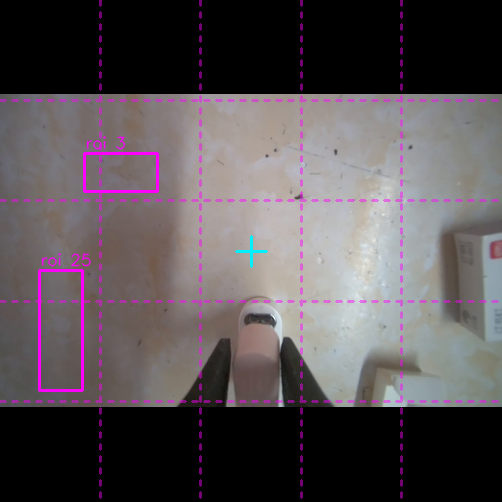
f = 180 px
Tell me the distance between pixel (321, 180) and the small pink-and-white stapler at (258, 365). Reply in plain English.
Around 0.094 m.
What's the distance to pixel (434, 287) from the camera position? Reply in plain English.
Its depth is about 0.106 m.
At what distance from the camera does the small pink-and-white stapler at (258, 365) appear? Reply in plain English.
Somewhere near 0.078 m.
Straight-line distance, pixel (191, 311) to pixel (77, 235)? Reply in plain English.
I get 0.090 m.
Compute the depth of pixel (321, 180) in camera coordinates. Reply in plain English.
That's 0.100 m.
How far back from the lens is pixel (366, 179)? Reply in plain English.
Around 0.098 m.
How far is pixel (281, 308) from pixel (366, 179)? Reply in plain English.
I'd say 0.087 m.
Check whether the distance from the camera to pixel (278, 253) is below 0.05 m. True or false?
false
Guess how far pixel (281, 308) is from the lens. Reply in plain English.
The camera is 0.116 m from pixel (281, 308).
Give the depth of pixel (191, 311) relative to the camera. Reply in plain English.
0.122 m.
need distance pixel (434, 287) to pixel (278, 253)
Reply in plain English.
About 0.095 m, straight-line.
